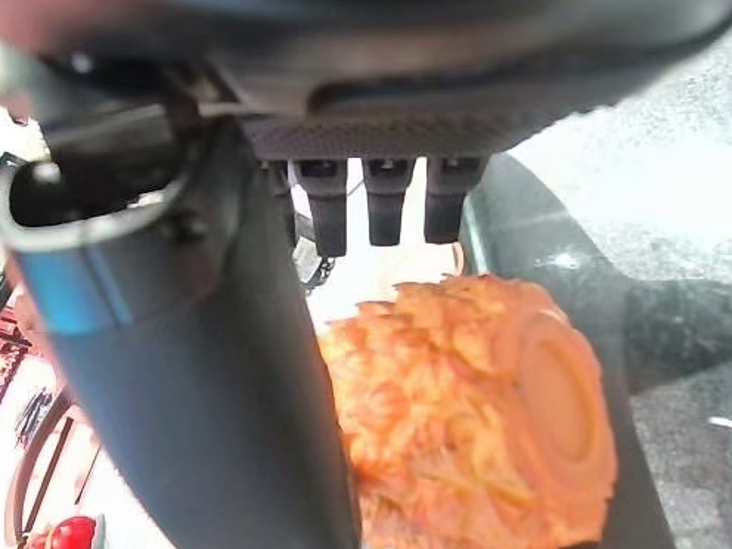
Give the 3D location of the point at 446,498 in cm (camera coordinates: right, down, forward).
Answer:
(1.6, 4.6, 9.2)

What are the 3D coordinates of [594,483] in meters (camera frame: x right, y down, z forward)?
(0.053, 0.049, 0.106)

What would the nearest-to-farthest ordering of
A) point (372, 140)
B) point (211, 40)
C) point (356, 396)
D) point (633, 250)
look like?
point (211, 40) → point (372, 140) → point (356, 396) → point (633, 250)

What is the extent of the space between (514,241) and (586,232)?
0.031 meters

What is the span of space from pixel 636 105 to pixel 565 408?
0.128 metres

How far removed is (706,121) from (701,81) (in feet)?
0.056

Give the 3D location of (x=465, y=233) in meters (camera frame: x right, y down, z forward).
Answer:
(0.046, -0.019, 0.214)

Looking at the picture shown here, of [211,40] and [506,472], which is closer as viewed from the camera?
[211,40]

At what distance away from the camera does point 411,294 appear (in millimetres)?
111

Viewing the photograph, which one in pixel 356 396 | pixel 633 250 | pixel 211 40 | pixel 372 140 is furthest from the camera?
pixel 633 250

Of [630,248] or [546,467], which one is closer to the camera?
[546,467]

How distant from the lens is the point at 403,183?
0.396 ft

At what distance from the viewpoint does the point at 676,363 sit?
5.01 inches

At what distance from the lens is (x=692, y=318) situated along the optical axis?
0.128m

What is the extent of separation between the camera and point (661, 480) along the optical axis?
118 millimetres

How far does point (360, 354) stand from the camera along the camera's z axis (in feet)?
0.339

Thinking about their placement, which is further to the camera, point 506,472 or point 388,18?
point 506,472

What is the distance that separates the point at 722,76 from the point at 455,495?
0.512ft

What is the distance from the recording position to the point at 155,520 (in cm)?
5.3

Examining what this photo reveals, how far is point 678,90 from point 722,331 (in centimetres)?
8.9

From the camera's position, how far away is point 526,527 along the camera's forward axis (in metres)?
0.096

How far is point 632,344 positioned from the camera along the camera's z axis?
0.139 metres

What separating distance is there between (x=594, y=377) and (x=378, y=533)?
0.211 ft
